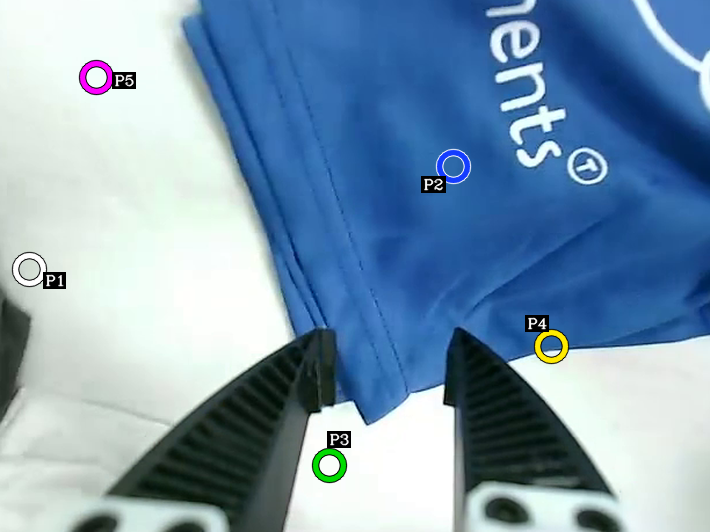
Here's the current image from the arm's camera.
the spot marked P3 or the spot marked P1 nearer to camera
spot marked P1
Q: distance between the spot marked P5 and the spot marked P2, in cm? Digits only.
11.5
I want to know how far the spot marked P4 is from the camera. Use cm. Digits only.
20.0
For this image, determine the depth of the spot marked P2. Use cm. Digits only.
16.8
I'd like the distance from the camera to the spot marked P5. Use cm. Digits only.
16.3
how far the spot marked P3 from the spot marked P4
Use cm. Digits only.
10.5
